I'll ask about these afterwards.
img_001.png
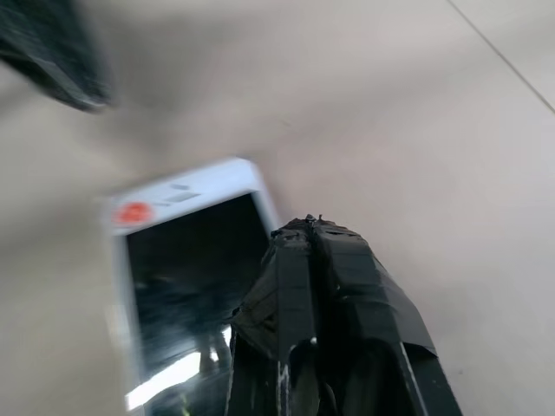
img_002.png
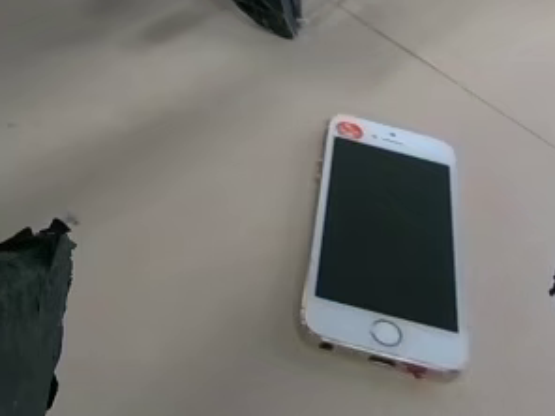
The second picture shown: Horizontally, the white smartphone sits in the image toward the right.
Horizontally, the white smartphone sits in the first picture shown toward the left.
